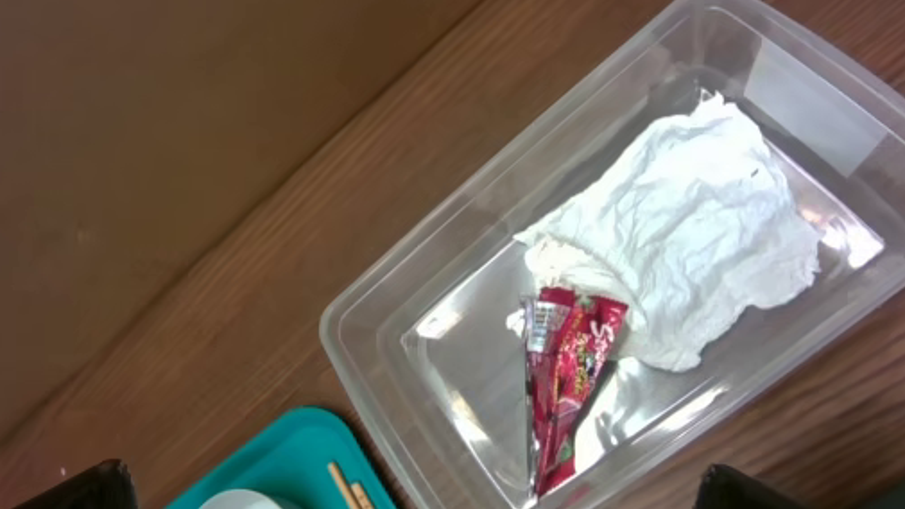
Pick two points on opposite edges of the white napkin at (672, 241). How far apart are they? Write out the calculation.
Real size ≈ 13.3 cm
Endpoints: (616, 161), (731, 324)
Apparent size = √((731 - 616)² + (324 - 161)²) = 199 px
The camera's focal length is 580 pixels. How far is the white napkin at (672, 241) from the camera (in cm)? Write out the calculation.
Depth = focal length · real size / apparent size = 580 · 13.3 / 199 = 38.8 cm
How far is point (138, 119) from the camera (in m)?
0.411
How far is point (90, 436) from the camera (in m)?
0.584
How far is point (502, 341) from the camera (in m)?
0.438
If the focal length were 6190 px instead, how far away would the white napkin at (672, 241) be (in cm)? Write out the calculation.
Depth = focal length · real size / apparent size = 6190 · 13.3 / 199 = 413.7 cm
